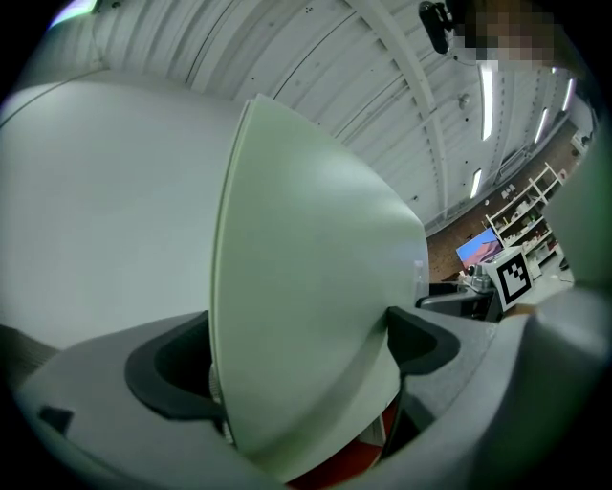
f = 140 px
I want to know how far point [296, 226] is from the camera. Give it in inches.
approx. 3.3 inches
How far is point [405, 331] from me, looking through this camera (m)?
approx. 0.083 meters
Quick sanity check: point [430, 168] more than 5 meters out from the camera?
no
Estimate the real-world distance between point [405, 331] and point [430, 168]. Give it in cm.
approx. 326.4 centimeters
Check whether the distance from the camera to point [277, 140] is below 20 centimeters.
yes
